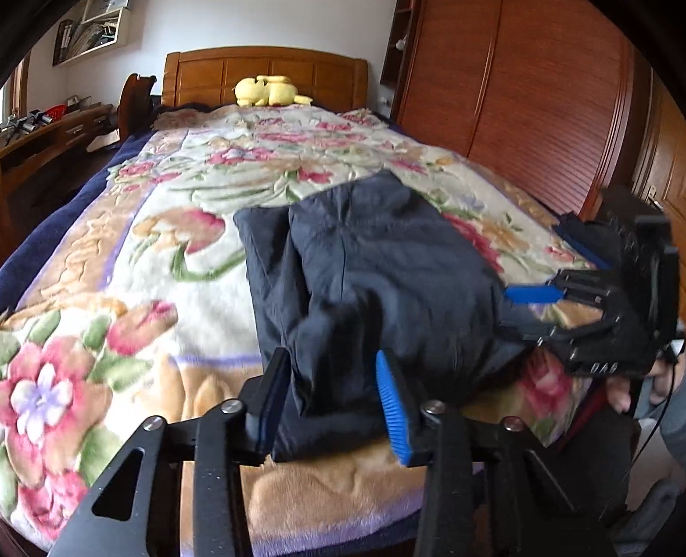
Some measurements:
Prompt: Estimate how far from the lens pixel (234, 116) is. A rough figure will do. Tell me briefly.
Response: 1087 mm, roughly.

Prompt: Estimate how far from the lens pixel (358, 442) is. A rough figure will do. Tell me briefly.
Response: 146 mm, roughly.

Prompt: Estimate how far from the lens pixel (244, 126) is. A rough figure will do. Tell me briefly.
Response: 1019 mm, roughly.

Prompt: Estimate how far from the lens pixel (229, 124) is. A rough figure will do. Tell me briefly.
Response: 1031 mm, roughly.

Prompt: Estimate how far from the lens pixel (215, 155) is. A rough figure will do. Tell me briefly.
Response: 637 mm, roughly.

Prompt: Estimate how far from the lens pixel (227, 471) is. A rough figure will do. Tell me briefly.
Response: 46 mm, roughly.

